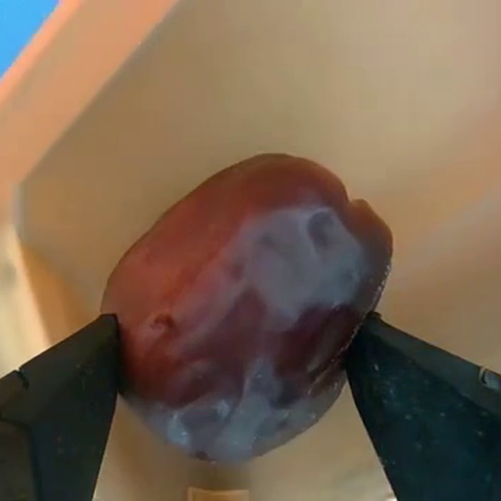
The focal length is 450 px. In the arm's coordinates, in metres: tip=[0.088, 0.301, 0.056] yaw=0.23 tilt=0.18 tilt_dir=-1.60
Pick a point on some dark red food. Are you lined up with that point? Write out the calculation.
Dark red food: pixel (248, 299)
Going straight down, the gripper lands at: (229, 328)
Error right in the picture ≈ 0.003 m
Error up in the picture ≈ 0.017 m
Picture right, in the arm's axes = (cos(yaw), sin(yaw)) = (cos(0.23), sin(0.23)) = (0.974, 0.228)
Picture up, in the arm's axes = (-sin(yaw), cos(yaw)) = (-0.228, 0.974)
Move = error right * picture right + error up * picture up = 0.003 * (0.974, 0.228) + 0.017 * (-0.228, 0.974) = (-0.001, 0.017) m
Target = tip + move = (0.088, 0.301) + (-0.001, 0.017) = (0.087, 0.318) m
Distance to move = sqrt((-0.001)^2 + 0.017^2) = 0.017 m
Lined up (within 0.02 m)? 0.017 < 0.02, so yes
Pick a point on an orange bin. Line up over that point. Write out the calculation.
Orange bin: pixel (86, 125)
Going straight down, the gripper lands at: (229, 328)
Error right in the picture ≈ -0.045 m
Error up in the picture ≈ 0.034 m
Picture right, in the arm's axes = (cos(yaw), sin(yaw)) = (cos(0.23), sin(0.23)) = (0.974, 0.228)
Picture up, in the arm's axes = (-sin(yaw), cos(yaw)) = (-0.228, 0.974)
Move = error right * picture right + error up * picture up = -0.045 * (0.974, 0.228) + 0.034 * (-0.228, 0.974) = (-0.052, 0.023) m
Target = tip + move = (0.088, 0.301) + (-0.052, 0.023) = (0.036, 0.324) m
Distance to move = sqrt((-0.052)^2 + 0.023^2) = 0.057 m
Lined up already (within 0.02 m)? 0.057 >= 0.02, so no
